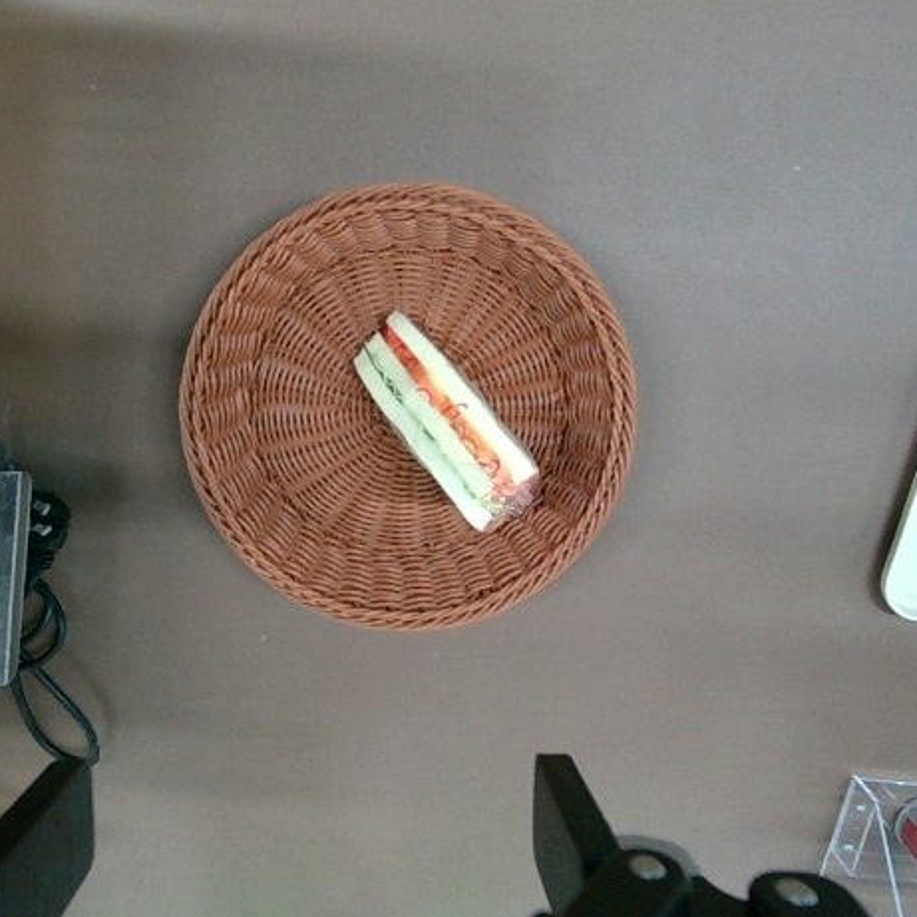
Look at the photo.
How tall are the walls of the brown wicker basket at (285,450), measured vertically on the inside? about 0.04 m
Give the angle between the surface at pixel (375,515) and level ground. about 1 degree
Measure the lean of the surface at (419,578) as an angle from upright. about 35 degrees
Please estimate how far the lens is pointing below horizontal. about 75 degrees
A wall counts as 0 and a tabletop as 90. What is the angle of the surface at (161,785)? about 90 degrees
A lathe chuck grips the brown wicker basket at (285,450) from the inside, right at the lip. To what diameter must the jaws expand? about 0.27 m
